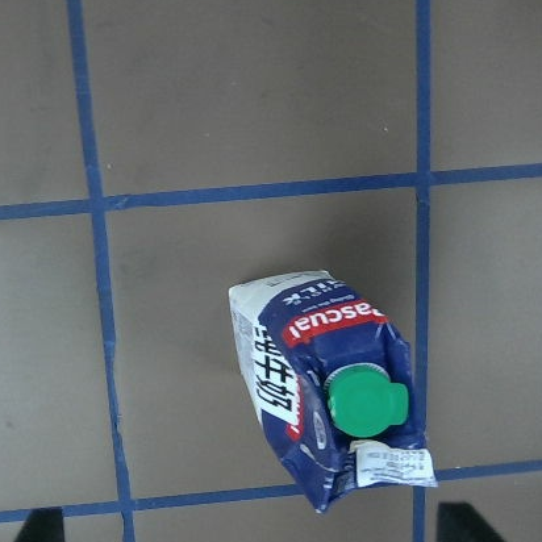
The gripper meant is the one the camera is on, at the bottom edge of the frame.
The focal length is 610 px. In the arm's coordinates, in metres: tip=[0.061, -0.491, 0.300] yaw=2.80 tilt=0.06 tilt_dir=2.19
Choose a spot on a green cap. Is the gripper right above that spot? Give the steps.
Green cap: pixel (366, 403)
Going straight down, the gripper lands at: (199, 318)
Gap right in the image: about 0.066 m
Gap up in the image: about -0.007 m
Image right, in the arm's axes = (cos(yaw), sin(yaw)) = (cos(2.80), sin(2.80)) = (-0.942, 0.335)
Image up, in the arm's axes = (-sin(yaw), cos(yaw)) = (-0.335, -0.942)
Move = gap right * image right + gap up * image up = 0.066 * (-0.942, 0.335) + (-0.007) * (-0.335, -0.942) = (-0.060, 0.029) m
Target = tip + move = (0.061, -0.491) + (-0.060, 0.029) = (0.001, -0.462) m
Length of the move = sqrt((-0.060)^2 + 0.029^2) = 0.067 m
Lined up (within 0.02 m)? 0.067 >= 0.02, so no
